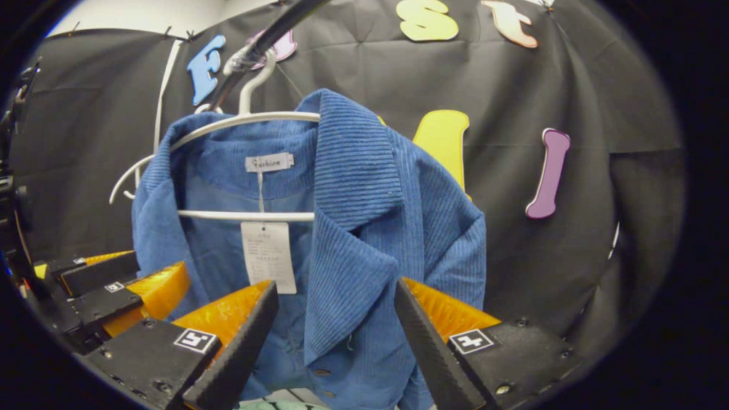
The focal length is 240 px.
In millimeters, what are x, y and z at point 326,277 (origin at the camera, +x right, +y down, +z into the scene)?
(-28, 64, 172)

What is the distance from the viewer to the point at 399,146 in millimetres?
166

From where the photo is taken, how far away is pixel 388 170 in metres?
0.16

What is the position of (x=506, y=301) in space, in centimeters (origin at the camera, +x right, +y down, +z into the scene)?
(50.8, 38.6, 63.6)

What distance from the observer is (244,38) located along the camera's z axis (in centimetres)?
60.2

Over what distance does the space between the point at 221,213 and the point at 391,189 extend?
15.9 cm

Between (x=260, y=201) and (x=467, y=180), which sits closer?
(x=260, y=201)

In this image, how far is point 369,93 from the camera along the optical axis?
0.60 meters

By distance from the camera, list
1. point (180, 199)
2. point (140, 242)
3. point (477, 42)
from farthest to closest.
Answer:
point (477, 42) → point (180, 199) → point (140, 242)

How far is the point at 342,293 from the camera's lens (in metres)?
0.17

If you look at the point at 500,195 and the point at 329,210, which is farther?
the point at 500,195

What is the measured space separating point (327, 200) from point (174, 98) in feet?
3.50

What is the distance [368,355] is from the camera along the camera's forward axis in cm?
17.4

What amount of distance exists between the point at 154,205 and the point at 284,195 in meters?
0.13

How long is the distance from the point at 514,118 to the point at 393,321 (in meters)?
0.66

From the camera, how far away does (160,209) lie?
0.15 m

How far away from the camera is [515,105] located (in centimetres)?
51.3

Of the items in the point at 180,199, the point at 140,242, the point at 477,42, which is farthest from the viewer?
the point at 477,42

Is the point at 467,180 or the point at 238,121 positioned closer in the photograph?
the point at 238,121

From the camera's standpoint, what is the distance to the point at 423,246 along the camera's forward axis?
171 mm

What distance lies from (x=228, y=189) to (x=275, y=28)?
0.577 ft

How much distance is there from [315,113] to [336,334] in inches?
8.29

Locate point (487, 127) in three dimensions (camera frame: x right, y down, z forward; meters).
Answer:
(0.348, -0.232, 0.547)
